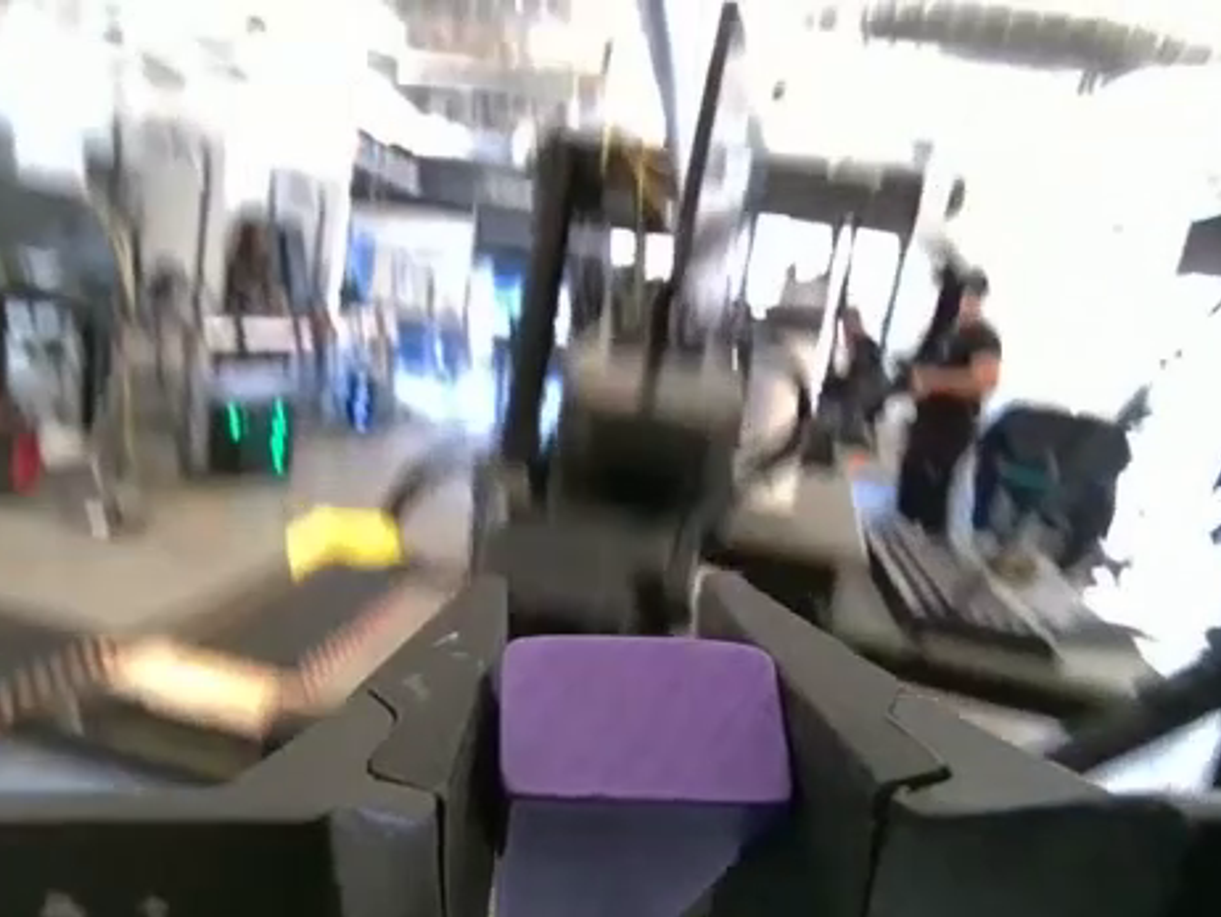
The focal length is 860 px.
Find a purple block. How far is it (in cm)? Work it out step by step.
Location: (640, 722)
Edge pixels: (500, 721), (783, 721)
Size in the image = 783 − 500 = 283 px
Real size ≈ 2.6 cm
Distance = focal length × real size ÷ size in the image = 860 × 2.6 ÷ 283 = 7.9 cm
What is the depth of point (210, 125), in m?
4.531
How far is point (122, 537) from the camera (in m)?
3.459
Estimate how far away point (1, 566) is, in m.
2.972
